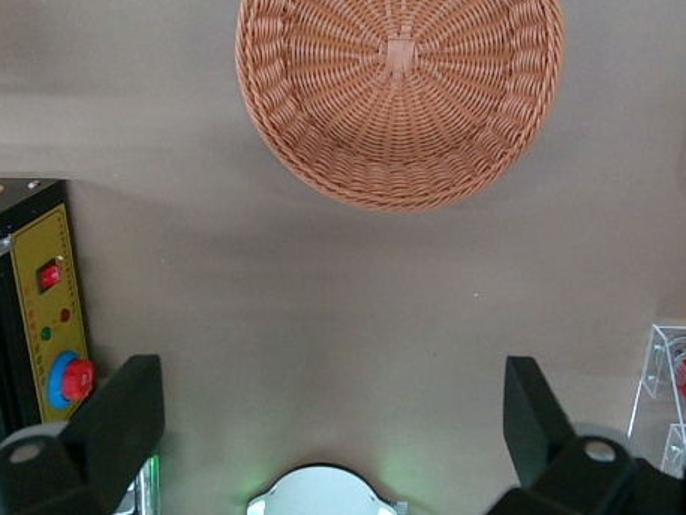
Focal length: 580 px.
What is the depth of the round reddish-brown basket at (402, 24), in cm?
51.8
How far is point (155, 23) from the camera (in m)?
0.57
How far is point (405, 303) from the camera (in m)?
0.66
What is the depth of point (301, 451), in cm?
71.7
